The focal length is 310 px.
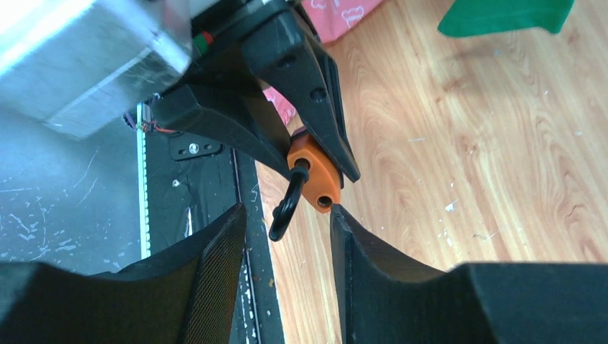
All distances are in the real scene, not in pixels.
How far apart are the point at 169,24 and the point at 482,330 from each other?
0.249 ft

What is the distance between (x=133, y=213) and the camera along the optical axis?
1.303 feet

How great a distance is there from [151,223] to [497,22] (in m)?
0.449

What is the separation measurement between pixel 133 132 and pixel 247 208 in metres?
0.199

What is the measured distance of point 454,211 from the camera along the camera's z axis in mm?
370

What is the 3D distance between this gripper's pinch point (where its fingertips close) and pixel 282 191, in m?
0.246

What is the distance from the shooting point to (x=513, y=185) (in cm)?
37.3

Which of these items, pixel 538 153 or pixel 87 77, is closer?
pixel 87 77

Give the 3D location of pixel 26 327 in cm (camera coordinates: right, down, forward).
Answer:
(-3.1, 1.8, 3.4)

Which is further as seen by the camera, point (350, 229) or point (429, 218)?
point (429, 218)

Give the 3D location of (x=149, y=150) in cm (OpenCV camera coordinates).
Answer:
(-20.7, -2.7, 41.9)

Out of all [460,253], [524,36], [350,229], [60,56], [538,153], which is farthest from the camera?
[524,36]

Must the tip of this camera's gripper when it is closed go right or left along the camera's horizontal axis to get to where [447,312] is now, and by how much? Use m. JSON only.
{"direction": "right", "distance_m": 0.024}

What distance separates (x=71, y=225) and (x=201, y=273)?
423 mm

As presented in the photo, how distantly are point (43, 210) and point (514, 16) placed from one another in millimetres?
596

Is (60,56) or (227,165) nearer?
(60,56)

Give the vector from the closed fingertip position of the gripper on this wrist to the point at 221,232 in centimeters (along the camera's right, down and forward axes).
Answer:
(-2.0, 0.1, -4.7)

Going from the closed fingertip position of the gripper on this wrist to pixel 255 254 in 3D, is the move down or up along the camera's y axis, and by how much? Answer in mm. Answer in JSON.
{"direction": "down", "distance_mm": 84}

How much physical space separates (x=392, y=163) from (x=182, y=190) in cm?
27.3

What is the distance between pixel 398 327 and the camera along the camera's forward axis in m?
0.056

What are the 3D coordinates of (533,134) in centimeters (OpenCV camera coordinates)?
(29.6, -4.6, 38.9)

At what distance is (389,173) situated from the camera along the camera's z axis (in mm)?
390

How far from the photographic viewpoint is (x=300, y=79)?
0.127 meters

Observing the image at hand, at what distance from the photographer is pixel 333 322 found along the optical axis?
34.7 centimetres

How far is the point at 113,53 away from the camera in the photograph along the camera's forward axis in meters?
0.064

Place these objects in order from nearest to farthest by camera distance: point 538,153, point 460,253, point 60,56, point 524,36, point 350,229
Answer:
point 60,56, point 350,229, point 460,253, point 538,153, point 524,36

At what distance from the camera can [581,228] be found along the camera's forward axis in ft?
1.160
